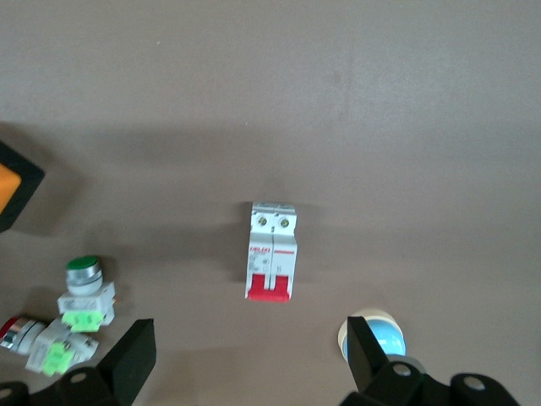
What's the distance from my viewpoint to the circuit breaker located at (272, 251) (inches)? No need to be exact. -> Roughly 10 inches
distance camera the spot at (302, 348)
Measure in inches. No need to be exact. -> Roughly 13 inches
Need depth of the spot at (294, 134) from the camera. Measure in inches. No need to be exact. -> Roughly 11 inches
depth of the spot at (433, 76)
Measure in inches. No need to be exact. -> Roughly 11 inches
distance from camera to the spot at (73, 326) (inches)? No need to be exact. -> Roughly 12 inches
